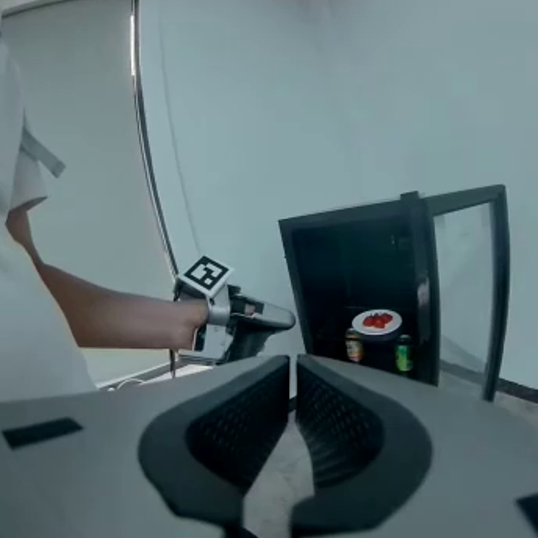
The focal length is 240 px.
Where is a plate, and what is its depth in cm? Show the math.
Position in the image: (360, 329)
Opposite edges: (352, 322), (401, 322)
Apparent size = 401 - 352 = 49 px
True size: about 15.6 cm
Distance = focal length * true size / apparent size = 240 * 15.6 / 49 = 76.4 cm
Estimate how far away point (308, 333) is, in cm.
72.7
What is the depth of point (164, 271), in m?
0.996
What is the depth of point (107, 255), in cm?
86.8
